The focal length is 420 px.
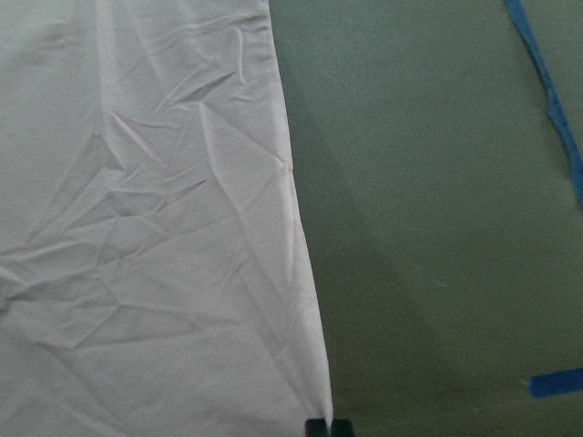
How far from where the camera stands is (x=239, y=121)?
0.252m

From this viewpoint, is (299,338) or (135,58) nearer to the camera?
(299,338)

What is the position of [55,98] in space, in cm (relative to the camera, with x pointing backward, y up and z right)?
(-25.9, 7.3, -14.6)

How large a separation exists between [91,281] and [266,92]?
0.486ft

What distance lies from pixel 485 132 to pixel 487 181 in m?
0.030

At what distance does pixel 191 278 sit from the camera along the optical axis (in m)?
0.228

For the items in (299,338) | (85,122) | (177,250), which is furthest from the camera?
(85,122)

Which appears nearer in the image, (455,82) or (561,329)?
(561,329)

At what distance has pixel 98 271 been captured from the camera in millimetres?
231

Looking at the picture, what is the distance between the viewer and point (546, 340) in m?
0.208

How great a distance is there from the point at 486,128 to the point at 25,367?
0.929ft

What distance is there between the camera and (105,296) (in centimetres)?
22.8

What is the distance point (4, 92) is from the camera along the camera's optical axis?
0.263 m

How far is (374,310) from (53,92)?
23.2 cm

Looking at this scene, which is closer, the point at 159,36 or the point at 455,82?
the point at 455,82

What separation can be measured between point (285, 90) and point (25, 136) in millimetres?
159

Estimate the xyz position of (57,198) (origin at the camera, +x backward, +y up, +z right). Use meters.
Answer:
(-0.242, 0.011, -0.135)

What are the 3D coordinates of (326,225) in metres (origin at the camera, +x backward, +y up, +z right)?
(-0.232, -0.004, 0.019)

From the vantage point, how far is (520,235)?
223 mm

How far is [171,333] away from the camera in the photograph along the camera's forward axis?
22.0 centimetres

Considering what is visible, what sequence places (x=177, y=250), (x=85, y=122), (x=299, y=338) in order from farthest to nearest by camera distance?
(x=85, y=122), (x=177, y=250), (x=299, y=338)

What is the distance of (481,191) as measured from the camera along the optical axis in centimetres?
23.1
